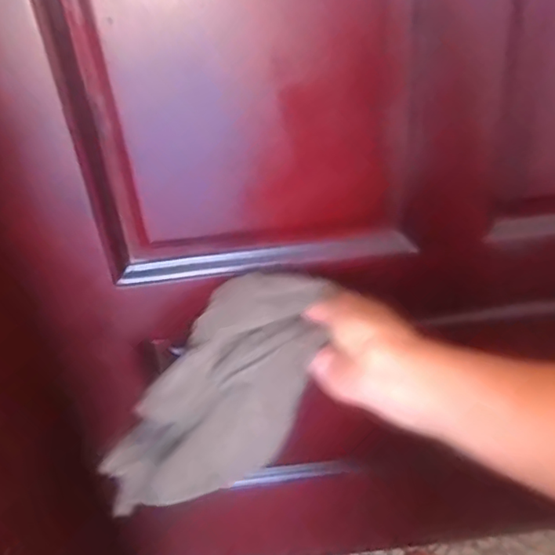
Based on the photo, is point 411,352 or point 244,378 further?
point 244,378

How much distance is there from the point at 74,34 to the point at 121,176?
10.9cm

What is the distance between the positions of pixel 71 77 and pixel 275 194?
18.2 cm

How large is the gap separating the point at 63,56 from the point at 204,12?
0.11 m

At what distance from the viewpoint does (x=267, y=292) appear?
46.7 cm

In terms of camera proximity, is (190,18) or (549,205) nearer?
(190,18)

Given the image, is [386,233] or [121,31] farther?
[386,233]

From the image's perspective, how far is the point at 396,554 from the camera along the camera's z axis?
29.68 inches

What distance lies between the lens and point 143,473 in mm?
479

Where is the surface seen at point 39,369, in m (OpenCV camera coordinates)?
(-0.221, 0.086, 0.522)

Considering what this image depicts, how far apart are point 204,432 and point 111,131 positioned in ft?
0.83

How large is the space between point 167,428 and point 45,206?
223mm

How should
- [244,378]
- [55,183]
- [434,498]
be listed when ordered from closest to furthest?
[244,378] → [55,183] → [434,498]

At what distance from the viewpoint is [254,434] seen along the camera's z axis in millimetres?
465

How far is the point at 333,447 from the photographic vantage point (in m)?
0.79

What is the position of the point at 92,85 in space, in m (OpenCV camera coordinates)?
(-0.139, -0.143, 0.420)

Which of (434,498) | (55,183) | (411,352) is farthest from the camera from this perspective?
(434,498)

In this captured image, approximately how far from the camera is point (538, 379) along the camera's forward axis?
1.097 feet

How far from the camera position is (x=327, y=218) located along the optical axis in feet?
1.62

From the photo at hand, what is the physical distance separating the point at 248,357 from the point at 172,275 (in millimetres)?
105

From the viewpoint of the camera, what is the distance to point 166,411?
46.9 cm

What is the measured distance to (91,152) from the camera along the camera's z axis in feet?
1.45

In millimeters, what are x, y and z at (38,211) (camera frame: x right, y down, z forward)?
(-211, -58, 494)
